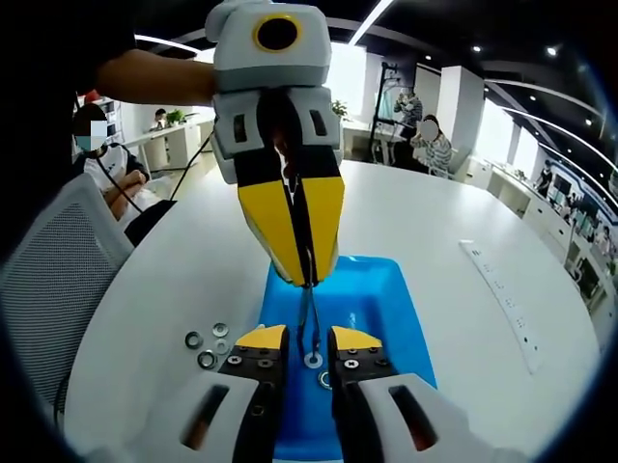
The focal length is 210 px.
So how far is the washer at x=315, y=360 from the container at x=377, y=288? Reply in plain English.
Measured in 3D, the distance from the washer at x=315, y=360 to the container at x=377, y=288 is 9.8 centimeters.
What distance is there between the spot at x=375, y=231 and the spot at x=352, y=314? Reply in plain English.
A string stretched from the spot at x=375, y=231 to the spot at x=352, y=314 would measure 16.9 centimeters.
Work out whether the washer at x=315, y=360 or the spot at x=375, y=231 is the more distant one. Reply in plain English.
Between the washer at x=315, y=360 and the spot at x=375, y=231, the object deeper in the scene is the spot at x=375, y=231.
